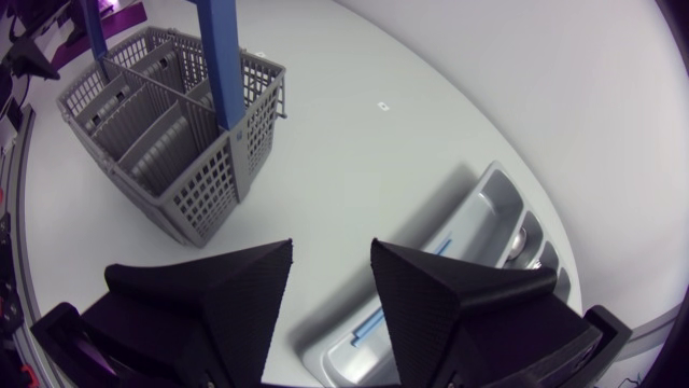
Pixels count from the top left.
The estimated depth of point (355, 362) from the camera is 0.19 metres.
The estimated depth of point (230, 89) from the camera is 0.12 metres.
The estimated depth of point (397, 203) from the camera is 0.30 metres.
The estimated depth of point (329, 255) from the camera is 0.24 metres.
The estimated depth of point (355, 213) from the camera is 0.27 metres.
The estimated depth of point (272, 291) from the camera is 0.08 metres.
